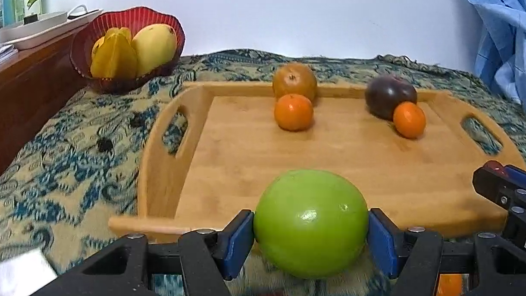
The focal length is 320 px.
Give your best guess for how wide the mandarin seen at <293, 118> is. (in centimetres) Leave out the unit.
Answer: 4.2
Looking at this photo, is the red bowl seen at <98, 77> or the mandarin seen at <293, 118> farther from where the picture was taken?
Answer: red bowl
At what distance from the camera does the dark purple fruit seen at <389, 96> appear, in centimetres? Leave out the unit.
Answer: 37.1
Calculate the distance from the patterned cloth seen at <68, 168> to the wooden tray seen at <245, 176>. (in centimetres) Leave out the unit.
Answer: 20.5
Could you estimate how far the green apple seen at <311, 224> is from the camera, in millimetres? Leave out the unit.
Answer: 128
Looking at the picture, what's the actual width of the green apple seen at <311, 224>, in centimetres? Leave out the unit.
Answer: 5.1
